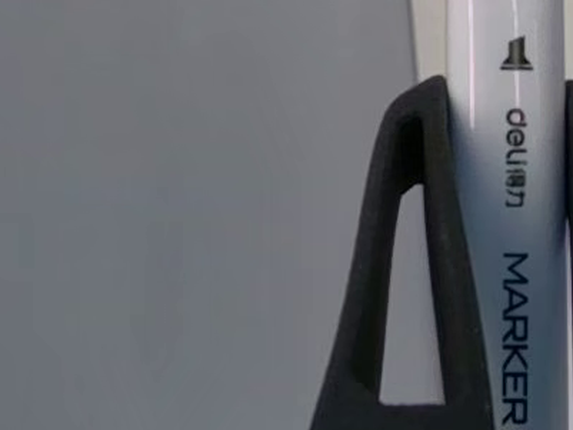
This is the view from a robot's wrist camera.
Pixel (x=547, y=286) is how far from the camera (millimeters)?
Answer: 112 millimeters.
200 millimeters — is pixel (x=532, y=286) closer than that to the camera? Return a boolean.
Answer: True
What's the camera's distance to pixel (x=519, y=116) (millimeters)?
Answer: 111 millimeters.
Need the closer of pixel (x=546, y=139) and pixel (x=369, y=92) to the camera.
Answer: Pixel (x=546, y=139).
Kindly provide the distance between pixel (x=499, y=306) and pixel (x=519, y=116). (Unit: millimeters)
Answer: 24 millimeters.
I want to know how far pixel (x=563, y=130) is from the camera. (Unit: millimeters)
Answer: 113 millimeters.
Camera-to-pixel (x=499, y=306) range (millimeters)?
Answer: 113 millimeters.
